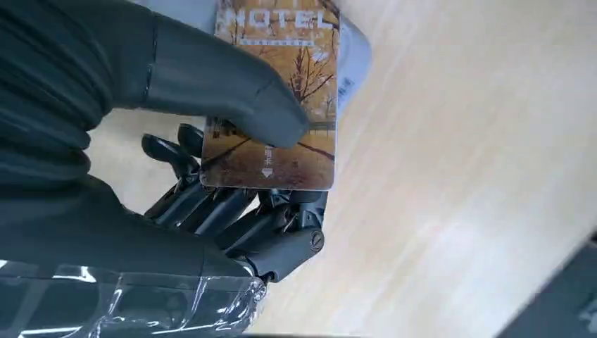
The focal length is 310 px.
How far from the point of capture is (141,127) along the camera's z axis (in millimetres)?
176

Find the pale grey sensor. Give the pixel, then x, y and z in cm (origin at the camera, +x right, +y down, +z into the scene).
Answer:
[352, 53], at (2.7, -6.1, 15.6)

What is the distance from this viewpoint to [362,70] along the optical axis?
162 mm

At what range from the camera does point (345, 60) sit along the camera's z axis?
0.517ft

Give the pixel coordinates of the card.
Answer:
(315,86)
